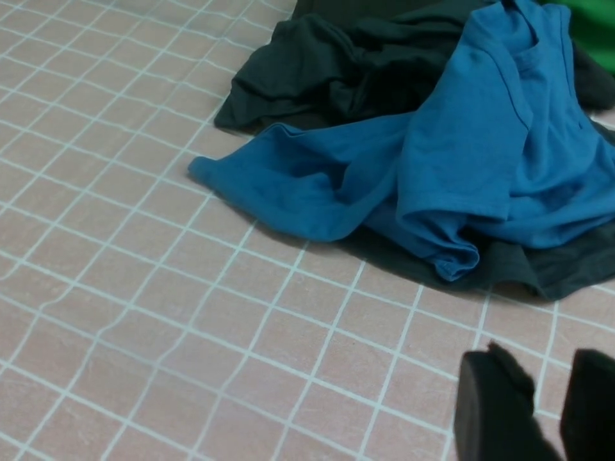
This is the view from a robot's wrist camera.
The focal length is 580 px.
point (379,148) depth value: 44.9 cm
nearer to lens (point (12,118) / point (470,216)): point (470,216)
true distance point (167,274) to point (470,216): 23.5 cm
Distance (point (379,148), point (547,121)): 13.4 cm
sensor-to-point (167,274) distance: 45.5 cm
